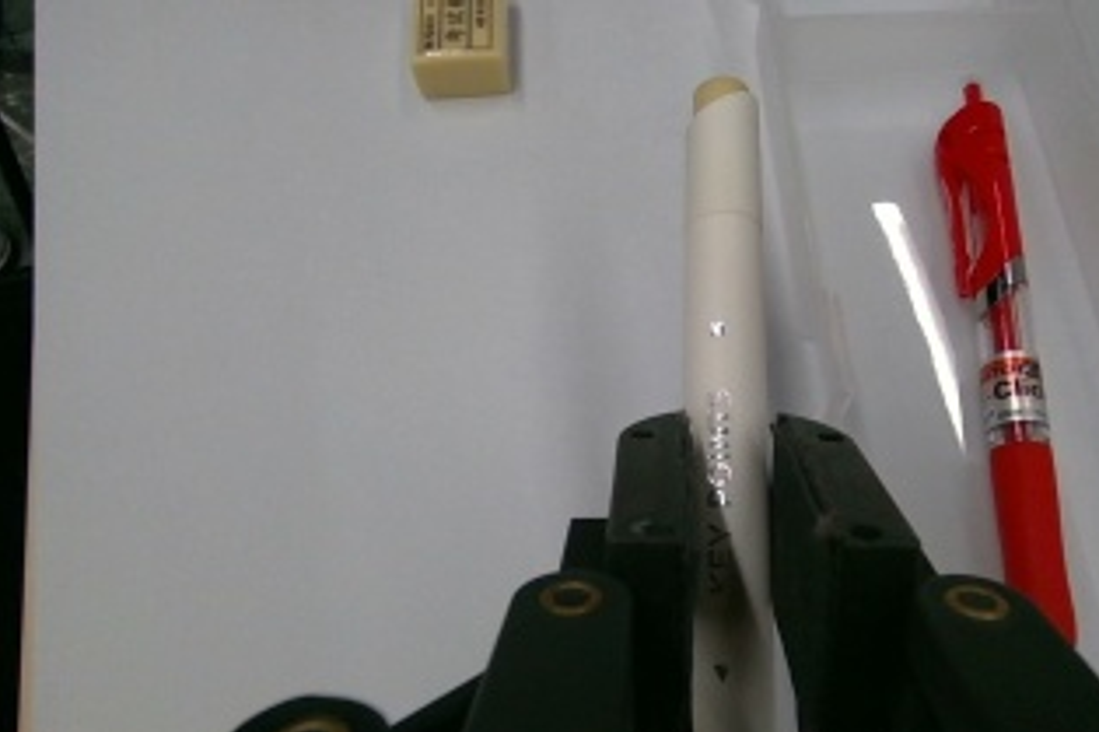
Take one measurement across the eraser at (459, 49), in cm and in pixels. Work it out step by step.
Physical span: about 2.3 cm
Endpoints: (414, 49), (509, 49)
Apparent span = 509 - 414 = 95 px
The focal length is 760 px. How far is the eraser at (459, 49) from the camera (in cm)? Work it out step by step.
Depth = focal length * physical span / apparent span = 760 * 2.3 / 95 = 18.4 cm
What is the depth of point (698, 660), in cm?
8.8
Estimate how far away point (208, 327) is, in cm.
17.1
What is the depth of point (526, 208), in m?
0.182
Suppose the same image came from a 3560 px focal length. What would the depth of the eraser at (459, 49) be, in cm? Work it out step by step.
Depth = focal length * physical span / apparent span = 3560 * 2.3 / 95 = 86.2 cm
